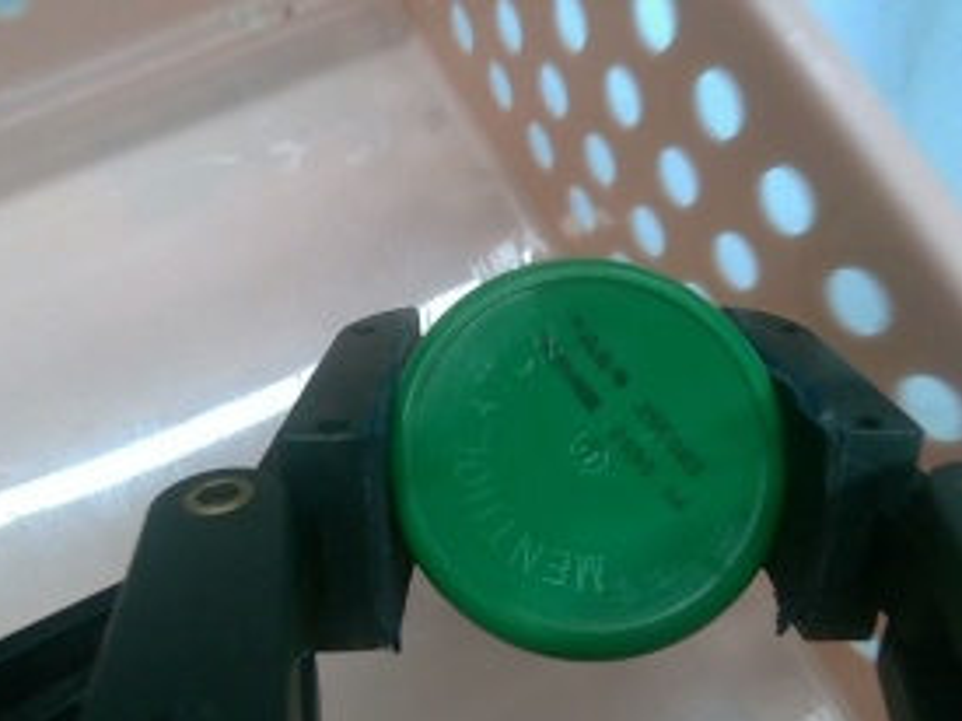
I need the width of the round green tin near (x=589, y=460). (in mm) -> I'd say 43 millimeters.
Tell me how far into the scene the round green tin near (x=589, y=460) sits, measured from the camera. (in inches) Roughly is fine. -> It's about 3 inches away.
